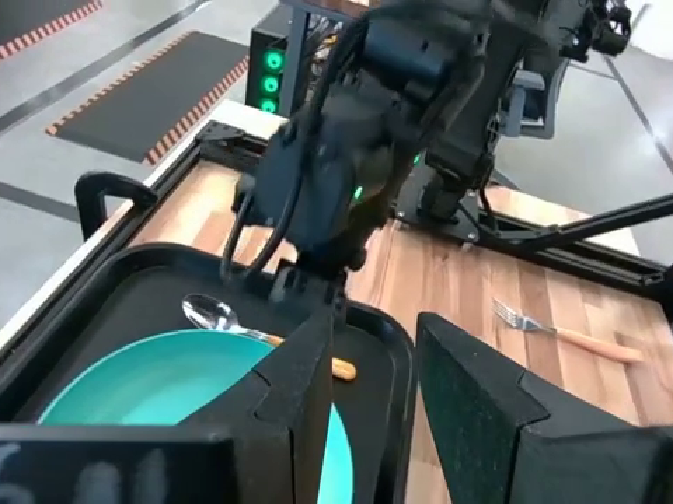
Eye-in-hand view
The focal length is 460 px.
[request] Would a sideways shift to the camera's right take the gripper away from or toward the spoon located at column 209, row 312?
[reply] away from
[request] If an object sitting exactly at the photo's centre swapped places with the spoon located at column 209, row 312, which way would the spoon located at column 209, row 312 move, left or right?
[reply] right
